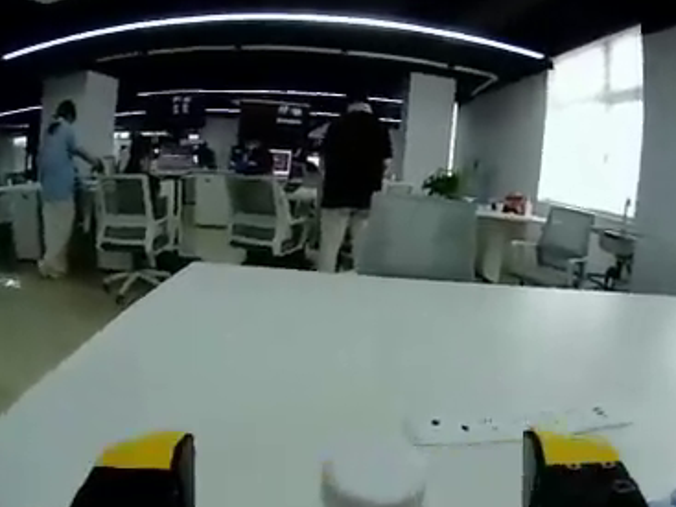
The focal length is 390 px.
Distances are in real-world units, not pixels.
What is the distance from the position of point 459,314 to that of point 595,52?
3.869 meters

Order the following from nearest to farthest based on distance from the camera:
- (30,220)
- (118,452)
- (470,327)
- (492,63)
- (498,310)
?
(118,452) < (470,327) < (498,310) < (30,220) < (492,63)

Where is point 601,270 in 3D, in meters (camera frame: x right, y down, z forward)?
(2.098, 0.119, 2.593)

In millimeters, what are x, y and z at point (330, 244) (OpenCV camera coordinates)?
(-49, -62, 2596)

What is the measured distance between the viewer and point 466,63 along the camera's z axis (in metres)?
4.837

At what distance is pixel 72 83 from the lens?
3.956 m

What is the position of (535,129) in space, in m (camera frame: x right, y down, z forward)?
(2.393, -1.537, 4.166)

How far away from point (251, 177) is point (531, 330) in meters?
2.239

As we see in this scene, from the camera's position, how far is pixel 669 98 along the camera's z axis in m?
1.967

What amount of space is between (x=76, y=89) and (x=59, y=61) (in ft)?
1.843

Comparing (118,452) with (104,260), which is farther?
(104,260)

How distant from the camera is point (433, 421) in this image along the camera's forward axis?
391mm

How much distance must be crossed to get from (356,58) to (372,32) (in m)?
0.779

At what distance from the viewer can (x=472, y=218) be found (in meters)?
1.524

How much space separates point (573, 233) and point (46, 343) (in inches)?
145.55

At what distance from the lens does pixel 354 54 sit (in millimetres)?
4963

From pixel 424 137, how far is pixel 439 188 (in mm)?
2194

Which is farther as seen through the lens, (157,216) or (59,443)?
(157,216)

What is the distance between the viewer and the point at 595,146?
3.034 m

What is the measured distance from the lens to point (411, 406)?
1.382 ft

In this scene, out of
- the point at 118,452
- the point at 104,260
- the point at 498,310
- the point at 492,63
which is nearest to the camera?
the point at 118,452

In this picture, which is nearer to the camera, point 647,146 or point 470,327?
point 470,327

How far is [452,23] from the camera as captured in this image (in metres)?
3.664
